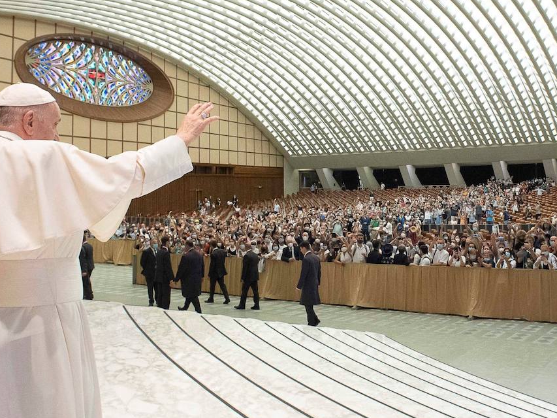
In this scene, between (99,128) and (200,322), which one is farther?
(99,128)

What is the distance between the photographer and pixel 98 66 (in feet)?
111

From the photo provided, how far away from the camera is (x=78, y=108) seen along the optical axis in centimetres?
3274

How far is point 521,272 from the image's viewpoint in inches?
413

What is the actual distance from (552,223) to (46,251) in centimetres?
1692

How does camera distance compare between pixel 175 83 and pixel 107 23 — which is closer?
pixel 107 23

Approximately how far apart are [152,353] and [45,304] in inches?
135

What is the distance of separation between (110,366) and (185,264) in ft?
21.1

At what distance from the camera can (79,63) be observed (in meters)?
33.0

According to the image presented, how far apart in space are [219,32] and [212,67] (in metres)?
5.44

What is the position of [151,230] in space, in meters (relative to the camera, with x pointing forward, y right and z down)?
(21.00, -4.65, 0.78)

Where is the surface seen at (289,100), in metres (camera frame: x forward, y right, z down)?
(37.93, 0.82, -7.61)

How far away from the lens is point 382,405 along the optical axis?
15.0 ft

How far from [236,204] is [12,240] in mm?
38093

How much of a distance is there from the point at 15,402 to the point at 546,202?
25.8 meters

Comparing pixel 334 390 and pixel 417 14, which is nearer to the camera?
pixel 334 390

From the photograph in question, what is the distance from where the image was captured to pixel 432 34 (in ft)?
81.6

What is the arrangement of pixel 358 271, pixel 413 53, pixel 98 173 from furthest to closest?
pixel 413 53, pixel 358 271, pixel 98 173

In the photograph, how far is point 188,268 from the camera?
1127 cm

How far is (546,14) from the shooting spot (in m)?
20.7

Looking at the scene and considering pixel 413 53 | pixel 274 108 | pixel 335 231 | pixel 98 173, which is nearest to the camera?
pixel 98 173

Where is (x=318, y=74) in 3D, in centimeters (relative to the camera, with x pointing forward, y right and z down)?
(3305, 251, -825)

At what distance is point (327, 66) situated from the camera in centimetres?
3164
